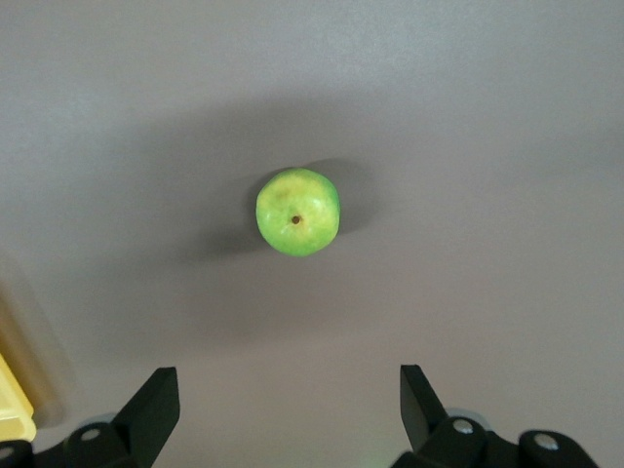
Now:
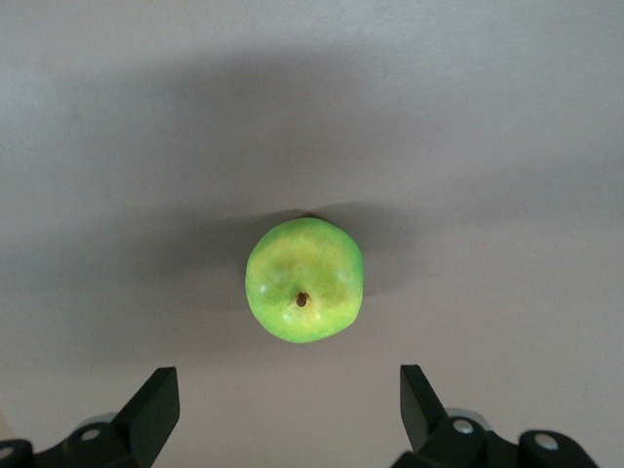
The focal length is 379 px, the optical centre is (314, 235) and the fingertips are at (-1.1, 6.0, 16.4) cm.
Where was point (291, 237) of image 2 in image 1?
[285, 176]
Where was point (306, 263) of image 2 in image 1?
[297, 191]
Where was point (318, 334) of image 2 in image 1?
[309, 245]
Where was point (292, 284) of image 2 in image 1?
[288, 207]
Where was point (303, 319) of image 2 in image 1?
[298, 233]
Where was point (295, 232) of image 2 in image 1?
[289, 173]
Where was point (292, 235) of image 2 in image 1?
[286, 175]
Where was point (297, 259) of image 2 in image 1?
[291, 189]
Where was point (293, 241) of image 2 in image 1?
[287, 178]
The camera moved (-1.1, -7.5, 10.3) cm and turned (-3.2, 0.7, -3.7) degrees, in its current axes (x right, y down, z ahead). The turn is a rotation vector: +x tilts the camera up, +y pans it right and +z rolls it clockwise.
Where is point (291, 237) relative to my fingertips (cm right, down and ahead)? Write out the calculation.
Same point in image 1: (285, 176)
Lens distortion: small
Without the rotation = (285, 176) rotated by (3.2, -0.7, 3.7) degrees = (285, 152)
Parallax in y = 152 - 237 = -85 px
Pixels from centre = 152 - 235 = -83 px
Depth = (focal length * move down - pixels from centre * move ahead) / parallax = (379 * (-7.5) - (-83) * 10.3) / (-85) = (-2842.5 - (-854.9)) / (-85) = -1987.6 / (-85) = 23.4 cm
Right of the camera = (x - centre x) * depth / focal length = (291 - 314) * 23.4 / 379 = -1.4 cm
Down from the camera = (y - centre y) * depth / focal length = (237 - 235) * 23.4 / 379 = 0.1 cm
From the fingertips = (right, down, depth) - fingertips = (-1.4, 0.1, 23.4) - (-1.1, 6.0, 16.4) = (-0.3, -5.9, 7.0) cm
Is that point where the fingertips would close? no
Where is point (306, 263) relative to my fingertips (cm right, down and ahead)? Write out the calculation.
Same point in image 1: (297, 191)
Lens distortion: small
Without the rotation = (297, 191) rotated by (3.2, -0.7, 3.7) degrees = (296, 168)
Parallax in y = 168 - 263 = -95 px
Pixels from centre = 168 - 235 = -67 px
Depth = (focal length * move down - pixels from centre * move ahead) / parallax = (379 * (-7.5) - (-67) * 10.3) / (-95) = (-2842.5 - (-690.1)) / (-95) = -2152.4 / (-95) = 22.7 cm
Right of the camera = (x - centre x) * depth / focal length = (306 - 314) * 22.7 / 379 = -0.5 cm
Down from the camera = (y - centre y) * depth / focal length = (263 - 235) * 22.7 / 379 = 1.7 cm
From the fingertips = (right, down, depth) - fingertips = (-0.5, 1.7, 22.7) - (-1.1, 6.0, 16.4) = (0.6, -4.3, 6.3) cm
Is that point where the fingertips would close? no
